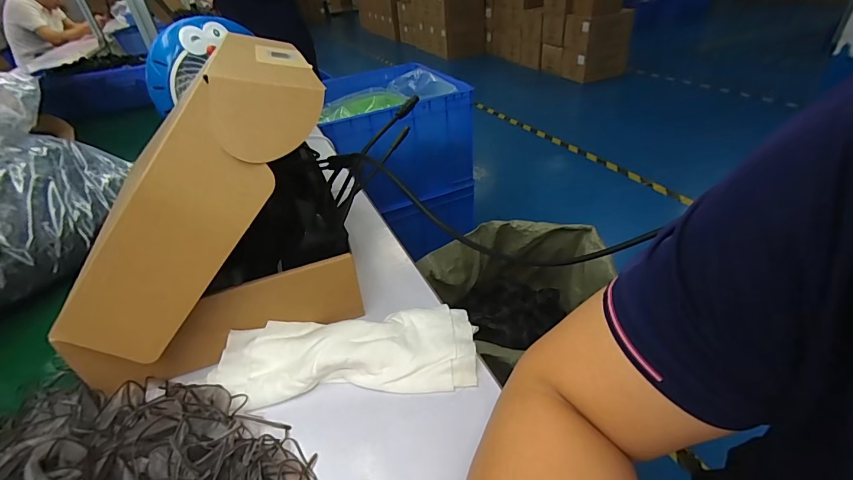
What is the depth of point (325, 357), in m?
0.370
